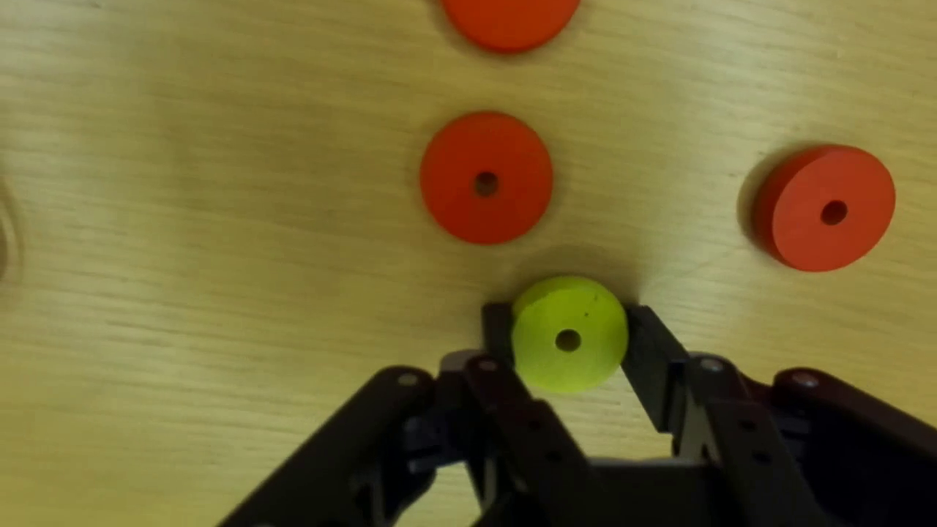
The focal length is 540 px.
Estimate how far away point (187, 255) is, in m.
0.160
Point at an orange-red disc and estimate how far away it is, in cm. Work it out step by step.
Location: (509, 26)
Edges: (455, 26), (564, 26)
Apparent span = 564 - 455 = 109 px
True span ≈ 2.7 cm
Distance = focal length × true span / apparent span = 540 × 2.7 / 109 = 13.4 cm
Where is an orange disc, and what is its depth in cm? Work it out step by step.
Location: (486, 170)
Edges: (486, 112), (486, 244)
Apparent span = 244 - 112 = 132 px
True span ≈ 3.6 cm
Distance = focal length × true span / apparent span = 540 × 3.6 / 132 = 14.7 cm
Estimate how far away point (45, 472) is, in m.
0.185
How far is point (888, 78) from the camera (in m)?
0.150
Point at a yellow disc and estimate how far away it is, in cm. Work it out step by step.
Location: (571, 323)
Edges: (570, 277), (570, 391)
Apparent span = 391 - 277 = 114 px
True span ≈ 3.4 cm
Distance = focal length × true span / apparent span = 540 × 3.4 / 114 = 16.1 cm
